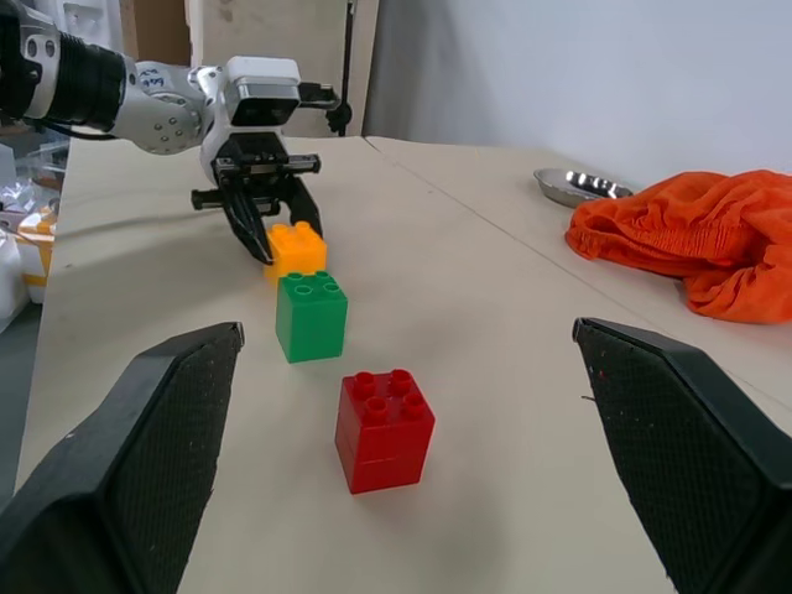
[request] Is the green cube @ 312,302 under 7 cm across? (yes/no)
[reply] yes
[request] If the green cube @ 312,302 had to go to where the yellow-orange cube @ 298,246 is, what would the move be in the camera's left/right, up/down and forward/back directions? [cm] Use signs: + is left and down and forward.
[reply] +1.8, -3.5, +5.8
